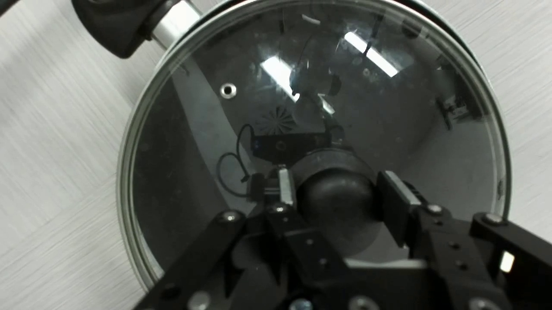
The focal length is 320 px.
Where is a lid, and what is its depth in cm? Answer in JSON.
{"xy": [296, 78], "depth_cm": 20.5}
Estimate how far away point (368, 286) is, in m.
0.08
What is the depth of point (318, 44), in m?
0.20
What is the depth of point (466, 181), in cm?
22.0
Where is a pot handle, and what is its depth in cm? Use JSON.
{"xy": [119, 22], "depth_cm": 18.8}
